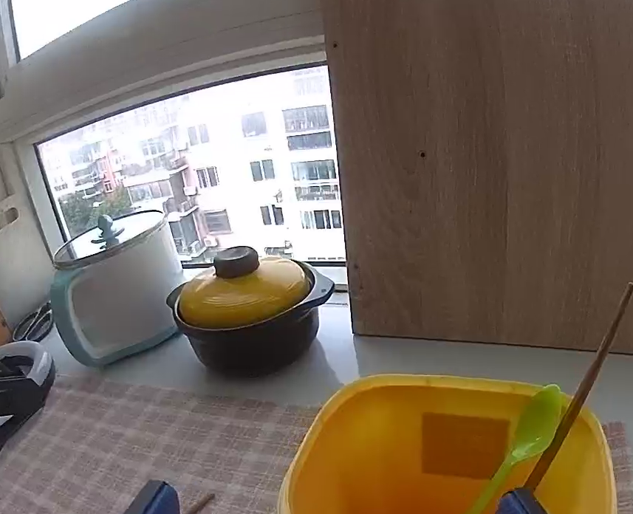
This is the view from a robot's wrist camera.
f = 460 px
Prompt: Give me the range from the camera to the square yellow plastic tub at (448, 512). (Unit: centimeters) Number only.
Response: 25

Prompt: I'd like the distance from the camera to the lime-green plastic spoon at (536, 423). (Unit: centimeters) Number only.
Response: 20

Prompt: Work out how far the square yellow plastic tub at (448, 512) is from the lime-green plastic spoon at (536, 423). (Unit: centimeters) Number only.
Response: 10

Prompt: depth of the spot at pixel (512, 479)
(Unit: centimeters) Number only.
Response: 22

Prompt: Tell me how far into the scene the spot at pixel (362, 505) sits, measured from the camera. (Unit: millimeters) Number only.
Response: 243

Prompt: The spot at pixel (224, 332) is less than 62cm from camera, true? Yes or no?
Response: Yes

